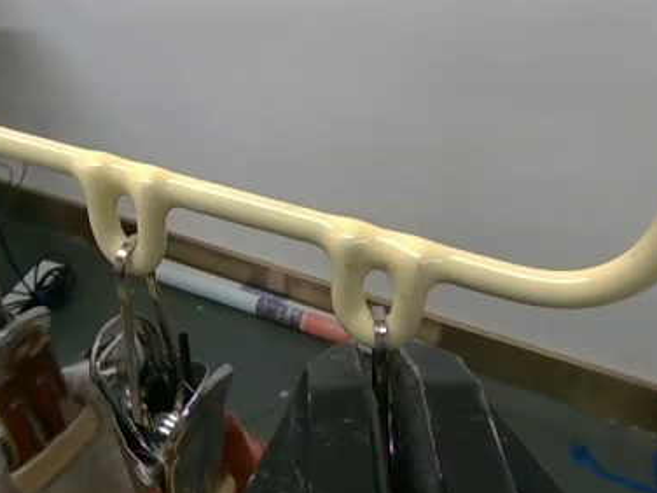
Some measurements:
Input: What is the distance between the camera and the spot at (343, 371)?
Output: It's about 86 millimeters away.
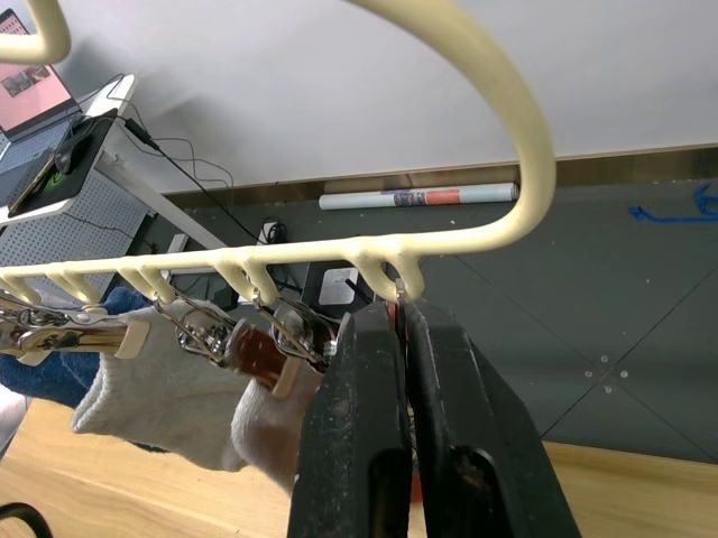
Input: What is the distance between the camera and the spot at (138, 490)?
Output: It's about 437 millimeters away.
